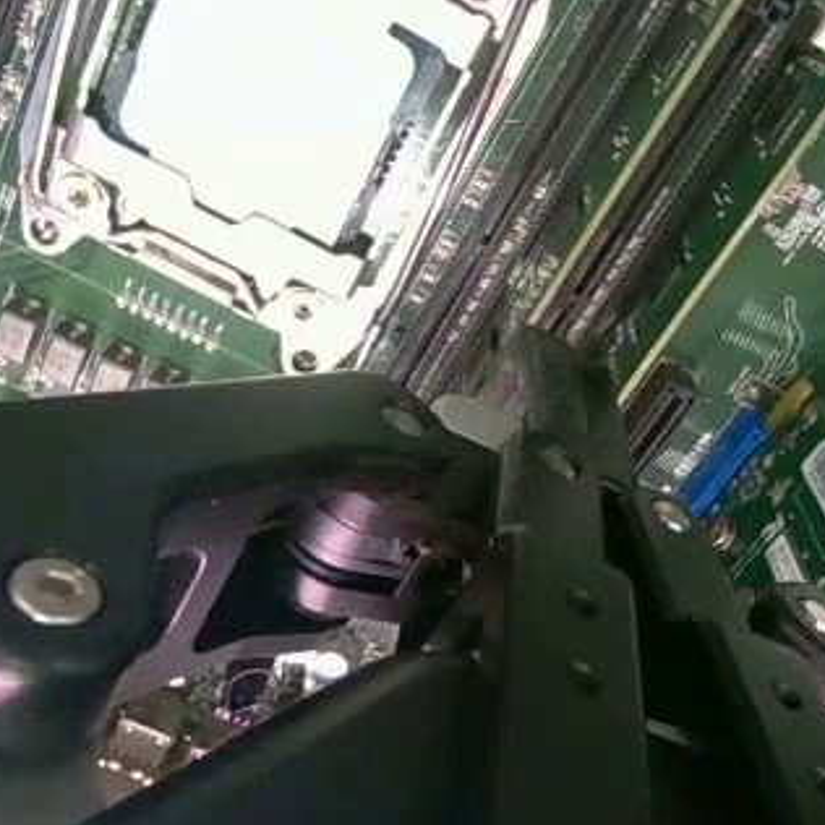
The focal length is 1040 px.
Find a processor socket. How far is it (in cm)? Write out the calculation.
Location: (293, 37)
Opposite edges: (56, 31), (475, 143)
Size in pixels = sqrt((475 - 56)**2 + (143 - 31)**2) = 434 px
Physical size ~ 7.6 cm
Depth = focal length * physical size / size in pixels = 1040 * 7.6 / 434 = 18.2 cm
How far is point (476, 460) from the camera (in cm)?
13.0
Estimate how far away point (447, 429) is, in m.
0.13
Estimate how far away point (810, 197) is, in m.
0.19
